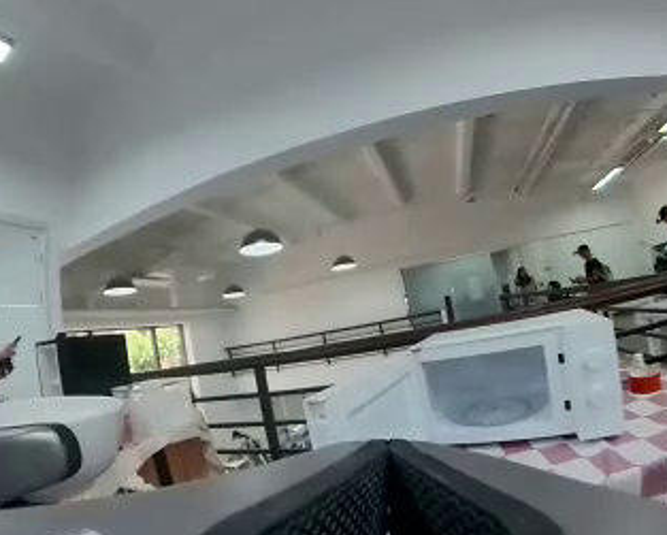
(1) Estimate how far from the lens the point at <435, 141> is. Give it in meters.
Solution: The z-distance from the camera to the point at <435, 141> is 4.46 m.
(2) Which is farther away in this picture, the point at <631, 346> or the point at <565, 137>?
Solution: Out of the point at <631, 346> and the point at <565, 137>, the one further from the camera is the point at <565, 137>.
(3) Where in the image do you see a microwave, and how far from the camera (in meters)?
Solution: <495, 378>, 0.77 m
